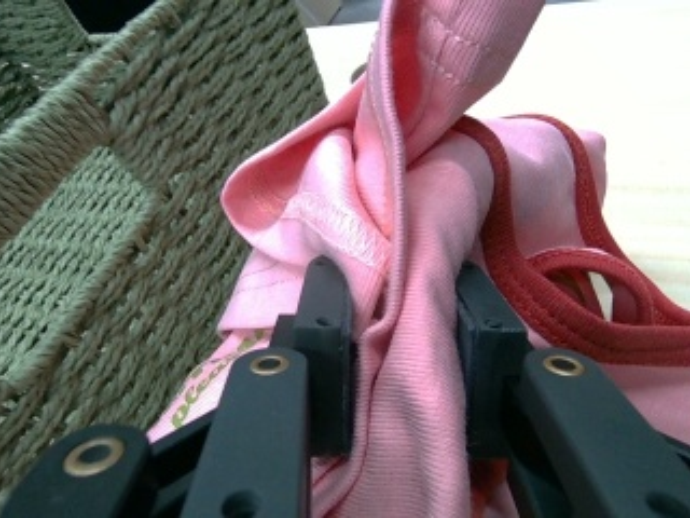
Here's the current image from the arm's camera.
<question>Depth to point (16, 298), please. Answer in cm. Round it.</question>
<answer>27cm</answer>
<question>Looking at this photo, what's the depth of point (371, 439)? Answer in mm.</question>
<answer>78mm</answer>
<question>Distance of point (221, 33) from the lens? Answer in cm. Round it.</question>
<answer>20cm</answer>
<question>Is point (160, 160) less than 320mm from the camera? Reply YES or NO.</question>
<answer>YES</answer>
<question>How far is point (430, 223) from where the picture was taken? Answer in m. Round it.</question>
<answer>0.09m</answer>
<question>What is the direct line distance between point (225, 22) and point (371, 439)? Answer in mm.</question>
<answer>194mm</answer>
